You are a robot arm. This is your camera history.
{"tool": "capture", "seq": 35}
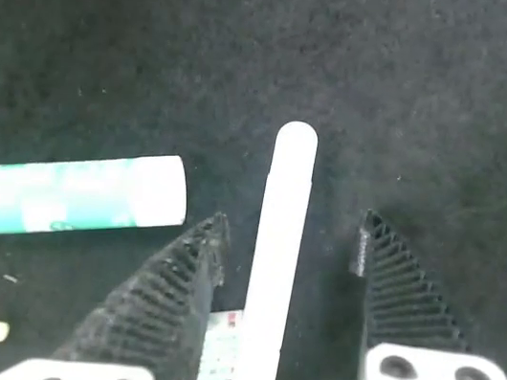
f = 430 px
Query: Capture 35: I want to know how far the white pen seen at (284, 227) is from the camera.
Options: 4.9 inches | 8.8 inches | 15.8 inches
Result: 4.9 inches
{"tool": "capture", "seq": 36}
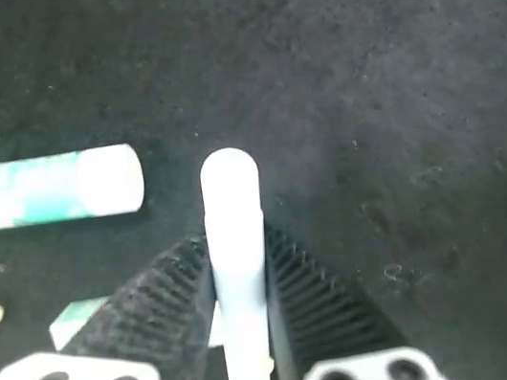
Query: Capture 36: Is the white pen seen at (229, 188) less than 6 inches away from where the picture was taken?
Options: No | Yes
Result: Yes
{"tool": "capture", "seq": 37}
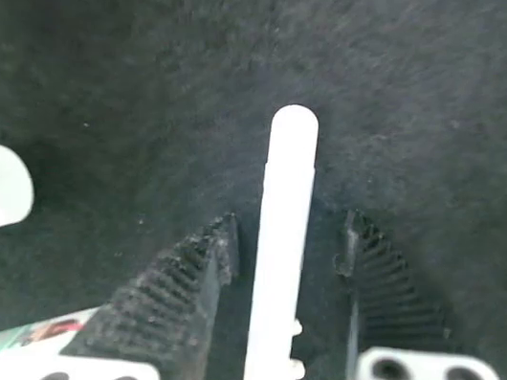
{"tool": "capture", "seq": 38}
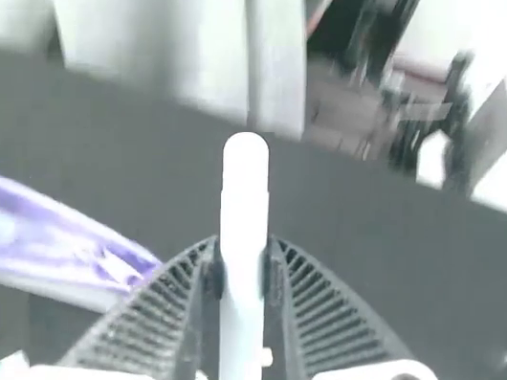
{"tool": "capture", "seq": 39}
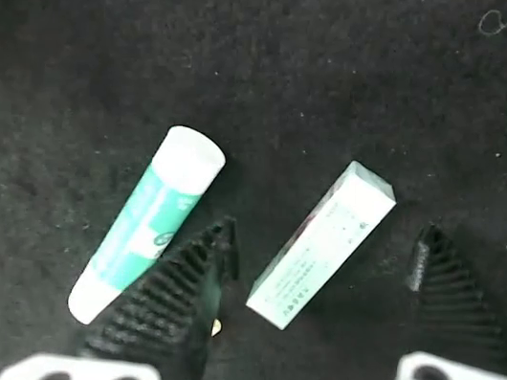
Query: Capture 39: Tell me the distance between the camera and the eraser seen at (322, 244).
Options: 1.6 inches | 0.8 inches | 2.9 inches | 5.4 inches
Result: 5.4 inches
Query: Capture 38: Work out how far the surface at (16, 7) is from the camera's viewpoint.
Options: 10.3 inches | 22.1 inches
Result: 22.1 inches
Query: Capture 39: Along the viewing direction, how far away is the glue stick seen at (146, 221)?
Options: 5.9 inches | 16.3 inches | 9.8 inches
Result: 5.9 inches
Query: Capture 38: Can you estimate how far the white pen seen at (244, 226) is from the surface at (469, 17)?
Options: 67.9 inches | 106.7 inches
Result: 67.9 inches
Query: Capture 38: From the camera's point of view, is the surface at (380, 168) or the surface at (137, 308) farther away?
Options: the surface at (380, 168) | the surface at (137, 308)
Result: the surface at (380, 168)
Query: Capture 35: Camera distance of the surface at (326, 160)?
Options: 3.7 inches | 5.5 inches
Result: 5.5 inches
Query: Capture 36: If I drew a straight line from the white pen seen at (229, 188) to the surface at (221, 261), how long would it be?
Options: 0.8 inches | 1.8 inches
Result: 0.8 inches
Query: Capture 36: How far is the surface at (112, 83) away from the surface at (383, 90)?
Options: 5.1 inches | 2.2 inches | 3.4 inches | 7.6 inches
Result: 3.4 inches
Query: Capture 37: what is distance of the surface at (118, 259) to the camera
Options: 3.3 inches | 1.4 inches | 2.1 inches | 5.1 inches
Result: 5.1 inches
